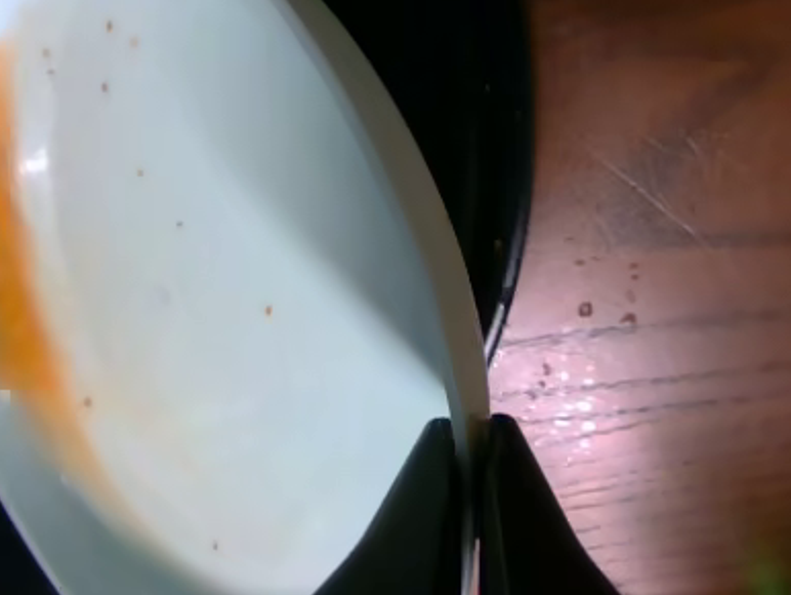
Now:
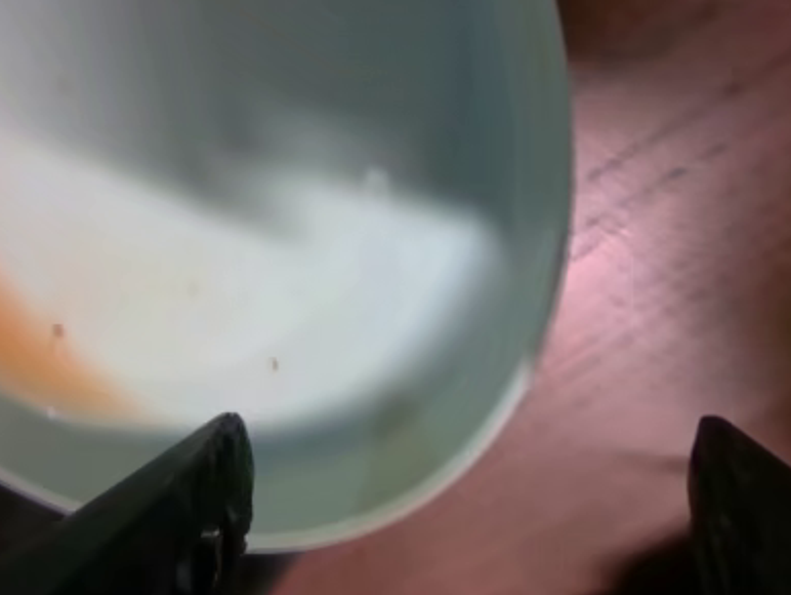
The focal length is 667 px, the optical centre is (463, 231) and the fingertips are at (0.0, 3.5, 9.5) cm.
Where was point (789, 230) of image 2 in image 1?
[769, 470]
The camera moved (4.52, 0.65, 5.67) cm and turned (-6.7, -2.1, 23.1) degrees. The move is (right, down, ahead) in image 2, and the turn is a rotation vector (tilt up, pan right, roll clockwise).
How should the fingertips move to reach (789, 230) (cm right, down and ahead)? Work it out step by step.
Same point in image 1: (769, 470)
Lens distortion: small
Without the rotation = (769, 470) rotated by (6.7, 2.1, -23.1) degrees = (845, 250)
Shift in x = 845 - 789 = 56 px
Pixels from centre = 845 - 463 = 382 px
Depth = (focal length * move right - pixels from centre * move ahead) / shift = (667 * 4.52 - 382 * 5.67) / 56 = (3014.84 - 2165.94) / 56 = 848.9 / 56 = 15.2 cm
Right of the camera = (x - centre x) * depth / focal length = (789 - 463) * 15.2 / 667 = 7.4 cm
Down from the camera = (y - centre y) * depth / focal length = (230 - 231) * 15.2 / 667 = 0.0 cm
From the fingertips = (right, down, depth) - fingertips = (7.4, 0.0, 15.2) - (0.0, 3.5, 9.5) = (7.4, -3.5, 5.7) cm
Between the fingers? no
